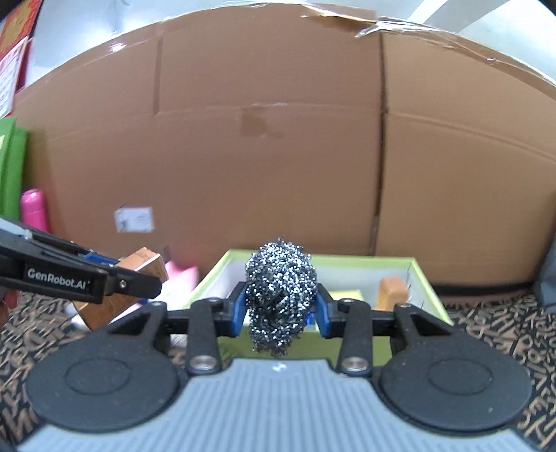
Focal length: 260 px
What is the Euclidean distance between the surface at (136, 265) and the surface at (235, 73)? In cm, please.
Roughly 29.1cm
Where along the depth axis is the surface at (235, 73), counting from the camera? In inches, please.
Roughly 12.6in
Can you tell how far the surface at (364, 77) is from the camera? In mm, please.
Roughly 307mm
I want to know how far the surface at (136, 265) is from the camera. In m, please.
Roughly 0.169m
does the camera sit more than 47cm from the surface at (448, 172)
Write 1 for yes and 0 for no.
0
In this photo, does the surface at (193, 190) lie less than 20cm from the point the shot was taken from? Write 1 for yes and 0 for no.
0
